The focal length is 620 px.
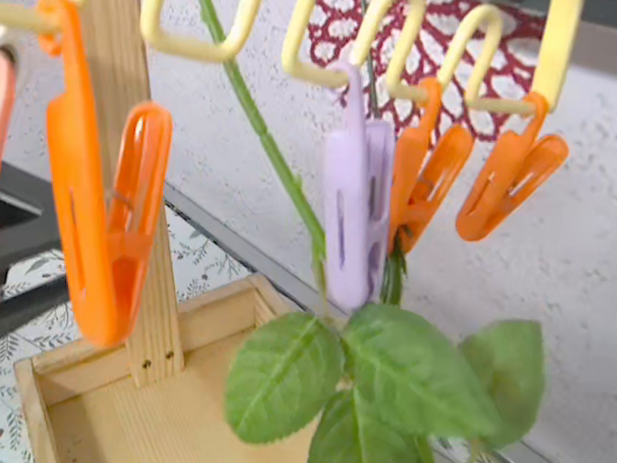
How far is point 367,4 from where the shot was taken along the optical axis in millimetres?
495

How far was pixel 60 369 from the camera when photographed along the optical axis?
1.602ft

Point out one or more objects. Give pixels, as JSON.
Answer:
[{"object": "lilac pin", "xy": [353, 192]}]

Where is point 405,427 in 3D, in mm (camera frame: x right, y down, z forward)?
(33, 68, 244)

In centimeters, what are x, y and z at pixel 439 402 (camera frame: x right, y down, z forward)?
(4.3, 5.7, 23.7)

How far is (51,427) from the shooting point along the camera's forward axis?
1.590ft

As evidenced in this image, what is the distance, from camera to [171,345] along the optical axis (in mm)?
522

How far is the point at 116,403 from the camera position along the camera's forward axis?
20.17 inches

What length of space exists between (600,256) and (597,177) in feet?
0.17

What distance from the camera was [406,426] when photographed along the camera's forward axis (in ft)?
0.80

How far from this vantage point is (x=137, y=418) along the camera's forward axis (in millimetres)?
502

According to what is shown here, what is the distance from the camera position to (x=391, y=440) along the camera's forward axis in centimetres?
25.2
